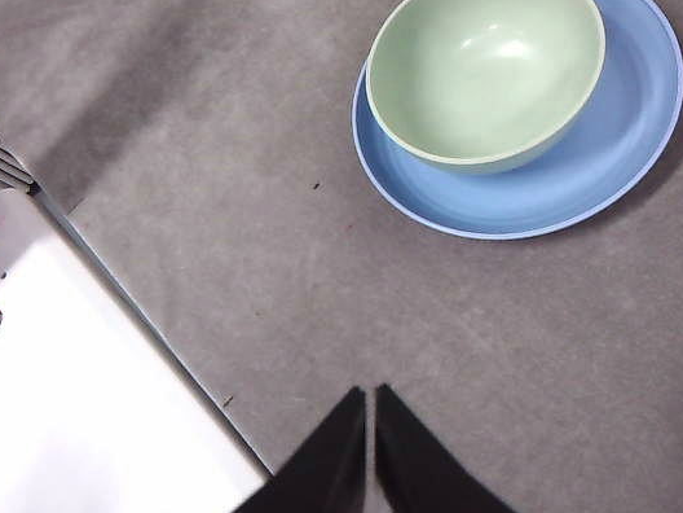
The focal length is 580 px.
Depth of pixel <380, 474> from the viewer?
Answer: 110mm
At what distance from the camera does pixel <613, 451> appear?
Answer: 298mm
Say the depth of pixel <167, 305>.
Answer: 426mm
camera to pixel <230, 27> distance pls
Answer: 497mm
